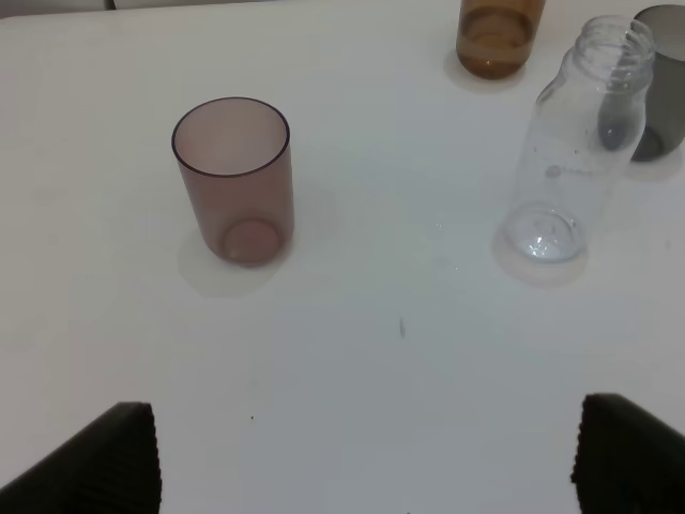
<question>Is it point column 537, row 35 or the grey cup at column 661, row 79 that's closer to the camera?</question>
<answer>grey cup at column 661, row 79</answer>
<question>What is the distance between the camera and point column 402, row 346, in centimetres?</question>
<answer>41.8</answer>
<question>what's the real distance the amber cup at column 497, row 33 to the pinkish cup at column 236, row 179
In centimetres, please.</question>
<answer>28.9</answer>
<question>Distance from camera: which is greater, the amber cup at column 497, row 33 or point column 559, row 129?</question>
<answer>amber cup at column 497, row 33</answer>
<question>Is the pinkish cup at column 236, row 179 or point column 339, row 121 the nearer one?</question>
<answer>pinkish cup at column 236, row 179</answer>
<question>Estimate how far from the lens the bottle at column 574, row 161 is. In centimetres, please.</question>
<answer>41.3</answer>
